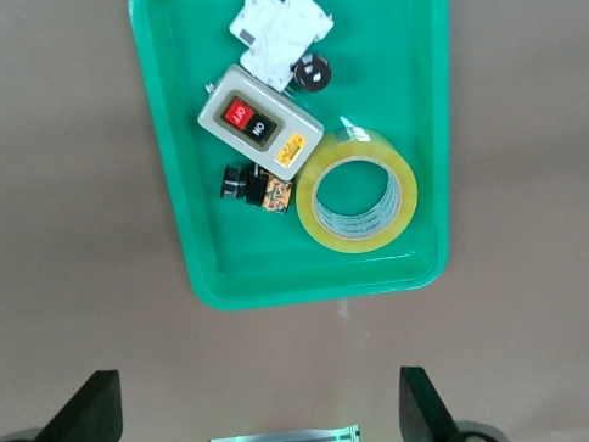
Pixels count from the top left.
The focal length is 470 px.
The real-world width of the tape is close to 11.0 cm.
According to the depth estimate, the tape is 45.1 cm from the camera.
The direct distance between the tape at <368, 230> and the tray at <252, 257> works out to 12.9 cm.
